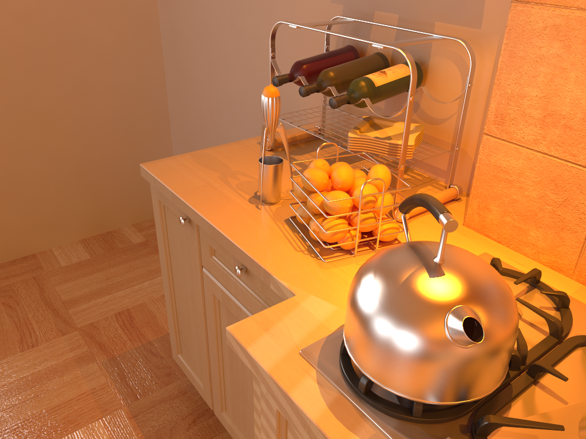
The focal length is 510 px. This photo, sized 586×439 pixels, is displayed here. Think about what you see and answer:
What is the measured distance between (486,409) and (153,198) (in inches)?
42.9

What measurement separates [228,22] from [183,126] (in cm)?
75

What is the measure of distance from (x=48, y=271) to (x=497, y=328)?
233cm

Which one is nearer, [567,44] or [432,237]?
[567,44]

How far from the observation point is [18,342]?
2.04 metres

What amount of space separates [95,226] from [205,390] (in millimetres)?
1468

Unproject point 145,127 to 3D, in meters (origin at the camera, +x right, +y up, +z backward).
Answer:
(-0.78, 0.49, -2.68)

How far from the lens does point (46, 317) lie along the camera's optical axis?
7.12 feet

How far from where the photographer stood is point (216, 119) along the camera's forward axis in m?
2.32

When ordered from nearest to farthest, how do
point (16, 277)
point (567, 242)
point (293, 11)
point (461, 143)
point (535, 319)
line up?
1. point (535, 319)
2. point (567, 242)
3. point (461, 143)
4. point (293, 11)
5. point (16, 277)

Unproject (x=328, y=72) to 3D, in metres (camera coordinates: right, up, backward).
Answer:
(0.09, 0.37, -1.28)

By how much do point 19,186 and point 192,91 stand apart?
94cm

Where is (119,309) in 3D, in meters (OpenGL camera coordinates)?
(-0.76, -0.40, -2.23)

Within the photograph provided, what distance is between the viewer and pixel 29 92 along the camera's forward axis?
2277 millimetres

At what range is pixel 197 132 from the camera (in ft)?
8.23

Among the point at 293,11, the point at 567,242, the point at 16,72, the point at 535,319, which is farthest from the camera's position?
the point at 16,72

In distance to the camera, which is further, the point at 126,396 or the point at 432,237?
the point at 126,396

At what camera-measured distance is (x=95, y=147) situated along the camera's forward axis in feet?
8.40

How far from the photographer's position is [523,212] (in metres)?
1.04

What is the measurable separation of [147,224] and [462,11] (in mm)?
2141

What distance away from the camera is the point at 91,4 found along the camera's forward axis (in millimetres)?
2283

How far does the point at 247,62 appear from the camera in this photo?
197 cm
